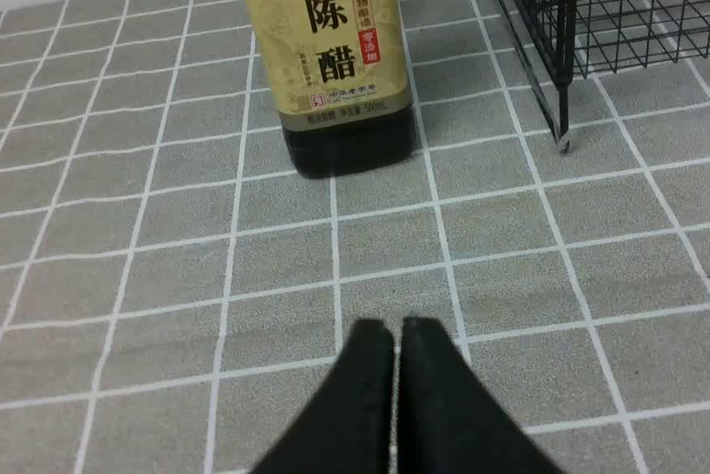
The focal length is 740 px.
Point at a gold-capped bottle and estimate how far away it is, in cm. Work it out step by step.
Position in the image: (330, 32)
Edges: (254, 33), (400, 12)
Apparent size = sqrt((400 - 254)^2 + (33 - 12)^2) = 148 px
Real size ≈ 6.8 cm
Depth = focal length * real size / apparent size = 740 * 6.8 / 148 = 34.0 cm
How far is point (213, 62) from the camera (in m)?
0.491
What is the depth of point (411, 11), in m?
0.505
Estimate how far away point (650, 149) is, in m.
0.375
